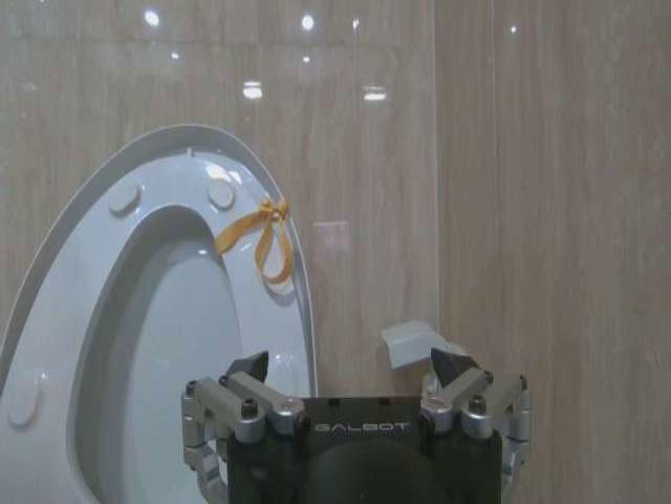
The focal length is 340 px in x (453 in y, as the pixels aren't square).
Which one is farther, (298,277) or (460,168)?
(460,168)

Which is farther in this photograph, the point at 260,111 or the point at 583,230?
the point at 260,111

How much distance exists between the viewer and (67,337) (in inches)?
15.90

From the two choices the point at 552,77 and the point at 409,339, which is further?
the point at 409,339

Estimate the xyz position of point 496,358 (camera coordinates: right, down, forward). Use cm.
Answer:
(25.4, 12.3, 53.5)

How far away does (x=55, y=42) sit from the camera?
75.3cm

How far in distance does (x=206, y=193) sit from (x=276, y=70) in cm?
41.5

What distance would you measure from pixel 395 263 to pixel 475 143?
0.261 meters

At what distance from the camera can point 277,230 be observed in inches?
17.39

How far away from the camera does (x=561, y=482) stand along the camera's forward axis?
1.292 ft

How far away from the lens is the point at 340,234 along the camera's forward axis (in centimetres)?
76.4

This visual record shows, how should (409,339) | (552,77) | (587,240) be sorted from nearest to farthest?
(587,240) < (552,77) < (409,339)

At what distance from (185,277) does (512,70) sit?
0.527 metres

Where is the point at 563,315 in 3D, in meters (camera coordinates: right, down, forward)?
(0.265, 0.052, 0.391)

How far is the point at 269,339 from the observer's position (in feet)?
1.349

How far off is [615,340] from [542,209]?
15.1 cm

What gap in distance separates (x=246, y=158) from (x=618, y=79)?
0.428 m

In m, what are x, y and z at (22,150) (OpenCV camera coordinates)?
(-0.696, -0.174, 0.735)

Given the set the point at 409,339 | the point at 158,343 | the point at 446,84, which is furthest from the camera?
the point at 446,84

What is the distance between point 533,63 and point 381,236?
0.397 metres

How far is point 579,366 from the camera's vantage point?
366 mm

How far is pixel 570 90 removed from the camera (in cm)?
38.0

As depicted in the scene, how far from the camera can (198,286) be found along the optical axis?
18.88 inches
